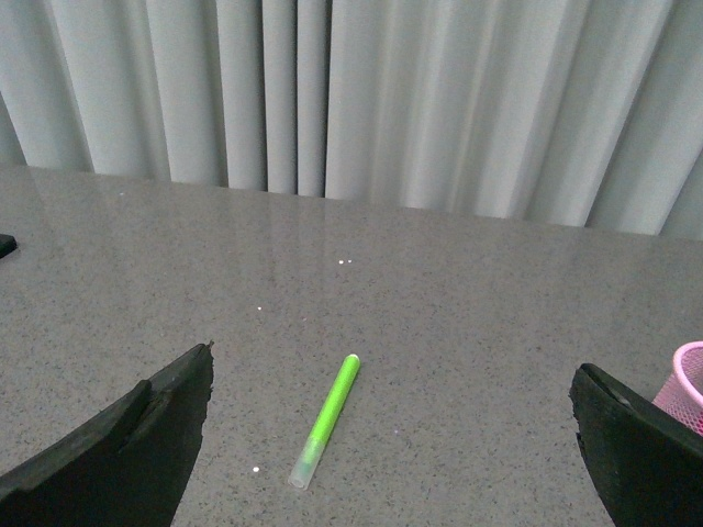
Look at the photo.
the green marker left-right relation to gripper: left
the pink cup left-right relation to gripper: right
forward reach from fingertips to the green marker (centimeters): 16.9
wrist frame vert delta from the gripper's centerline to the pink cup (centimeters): down 14.9
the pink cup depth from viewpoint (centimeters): 29.7
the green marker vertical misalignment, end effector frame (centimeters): down 21.0
